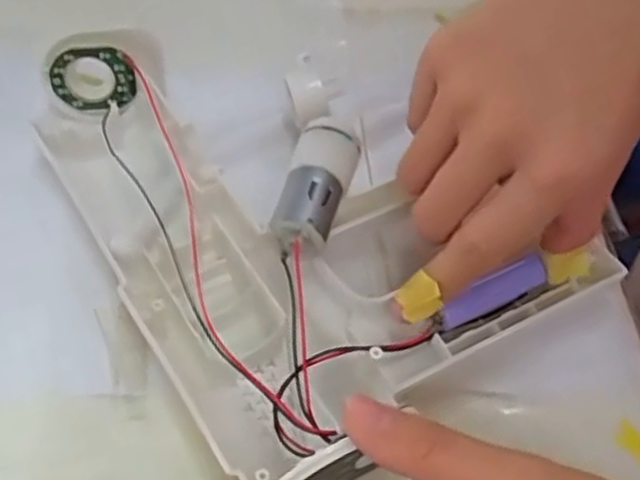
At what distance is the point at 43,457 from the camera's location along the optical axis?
0.27m

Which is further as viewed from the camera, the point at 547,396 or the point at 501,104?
the point at 547,396

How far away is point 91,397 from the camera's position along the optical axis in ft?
0.93

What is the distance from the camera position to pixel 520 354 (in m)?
0.31

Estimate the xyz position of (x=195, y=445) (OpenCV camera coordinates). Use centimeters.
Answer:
(-4.7, 7.8, 27.6)

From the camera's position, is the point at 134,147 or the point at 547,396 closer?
the point at 547,396

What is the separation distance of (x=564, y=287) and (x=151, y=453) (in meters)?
0.18

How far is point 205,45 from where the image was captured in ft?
1.36

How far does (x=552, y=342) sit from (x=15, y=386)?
218mm

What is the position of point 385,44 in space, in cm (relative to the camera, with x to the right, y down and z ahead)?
(3.7, -11.0, 41.5)

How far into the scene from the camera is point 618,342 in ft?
1.02

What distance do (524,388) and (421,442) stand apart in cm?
9.8

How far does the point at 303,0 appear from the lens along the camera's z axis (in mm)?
434

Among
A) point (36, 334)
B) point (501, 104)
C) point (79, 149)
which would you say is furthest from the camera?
point (79, 149)

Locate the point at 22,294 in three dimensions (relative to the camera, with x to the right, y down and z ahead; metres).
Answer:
(-0.125, 0.023, 0.304)

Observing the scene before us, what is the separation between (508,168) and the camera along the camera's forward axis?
248 mm

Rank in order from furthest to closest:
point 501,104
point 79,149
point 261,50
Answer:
point 261,50
point 79,149
point 501,104

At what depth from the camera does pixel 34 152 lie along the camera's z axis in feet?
1.14

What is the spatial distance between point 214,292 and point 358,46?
18.0 cm

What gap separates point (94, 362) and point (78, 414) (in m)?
0.02

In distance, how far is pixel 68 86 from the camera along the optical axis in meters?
0.35

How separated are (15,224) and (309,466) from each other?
181 mm
